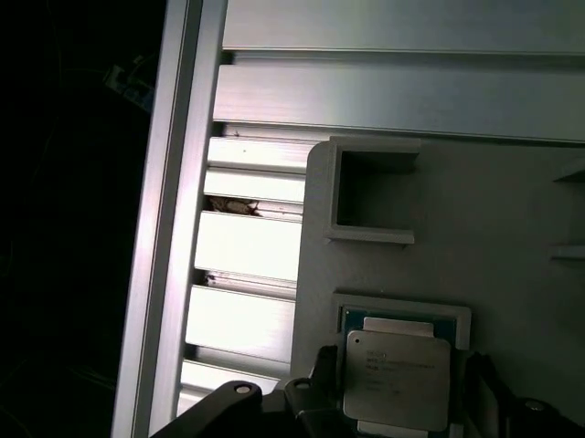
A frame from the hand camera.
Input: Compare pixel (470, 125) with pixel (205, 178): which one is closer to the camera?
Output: That would be pixel (470, 125).
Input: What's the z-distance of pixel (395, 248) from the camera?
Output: It's about 16.2 cm away.
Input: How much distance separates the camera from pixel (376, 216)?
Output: 16.6 cm from the camera.
